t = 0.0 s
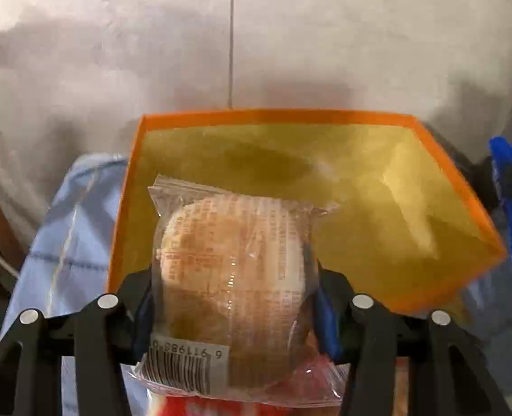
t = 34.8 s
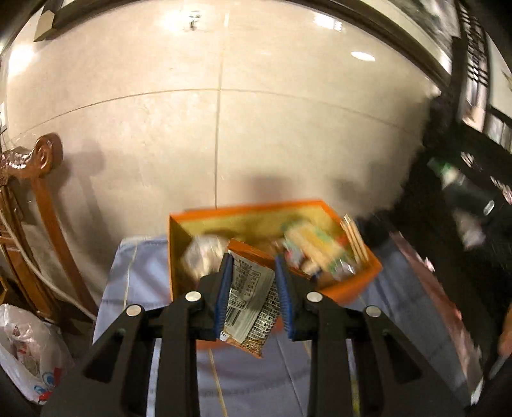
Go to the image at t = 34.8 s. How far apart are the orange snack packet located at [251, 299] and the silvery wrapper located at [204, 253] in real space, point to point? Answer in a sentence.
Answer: distance from the orange snack packet located at [251, 299] to the silvery wrapper located at [204, 253] is roughly 18.9 cm
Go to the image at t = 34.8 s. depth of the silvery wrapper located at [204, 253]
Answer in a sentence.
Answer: The silvery wrapper located at [204, 253] sits 29.5 cm from the camera.
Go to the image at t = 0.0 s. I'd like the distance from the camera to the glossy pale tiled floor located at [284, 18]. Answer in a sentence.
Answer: The distance between the camera and the glossy pale tiled floor located at [284, 18] comes out to 23.1 cm.
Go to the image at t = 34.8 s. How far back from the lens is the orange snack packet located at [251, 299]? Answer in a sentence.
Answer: The camera is separated from the orange snack packet located at [251, 299] by 12.1 cm.
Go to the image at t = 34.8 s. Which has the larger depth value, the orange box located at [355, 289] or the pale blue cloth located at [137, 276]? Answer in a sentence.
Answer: Comparing the orange box located at [355, 289] with the pale blue cloth located at [137, 276], the object at greater depth is the pale blue cloth.
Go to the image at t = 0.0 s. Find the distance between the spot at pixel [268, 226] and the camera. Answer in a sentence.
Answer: Measured from the camera, the spot at pixel [268, 226] is 10.5 cm away.
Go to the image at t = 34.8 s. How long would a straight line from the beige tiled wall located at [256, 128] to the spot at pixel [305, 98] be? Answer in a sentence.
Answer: distance from the beige tiled wall located at [256, 128] to the spot at pixel [305, 98] is roughly 11.2 cm
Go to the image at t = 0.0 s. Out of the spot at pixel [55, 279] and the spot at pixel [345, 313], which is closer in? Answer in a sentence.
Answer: When the spot at pixel [55, 279] and the spot at pixel [345, 313] are compared by distance to the camera, the closer is the spot at pixel [345, 313].
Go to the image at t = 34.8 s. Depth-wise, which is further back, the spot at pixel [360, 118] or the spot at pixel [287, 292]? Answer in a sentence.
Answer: Of the spot at pixel [360, 118] and the spot at pixel [287, 292], the more remote from the camera is the spot at pixel [360, 118].
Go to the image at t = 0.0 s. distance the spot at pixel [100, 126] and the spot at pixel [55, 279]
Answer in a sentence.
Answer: In the real scene, the spot at pixel [100, 126] and the spot at pixel [55, 279] are separated by 21.3 cm, point to point.
